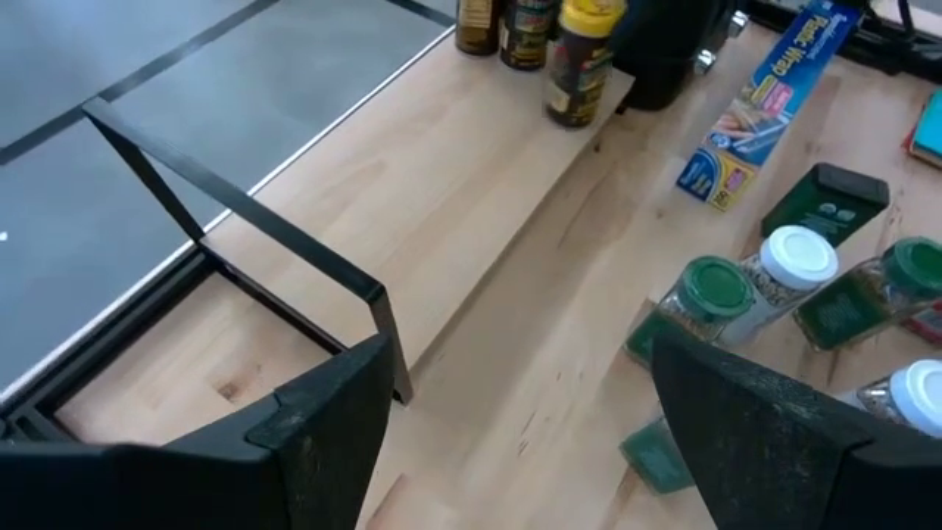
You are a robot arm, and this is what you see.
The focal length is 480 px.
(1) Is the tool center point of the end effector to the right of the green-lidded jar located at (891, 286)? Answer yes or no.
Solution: No.
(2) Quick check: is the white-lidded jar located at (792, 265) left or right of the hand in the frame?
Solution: right
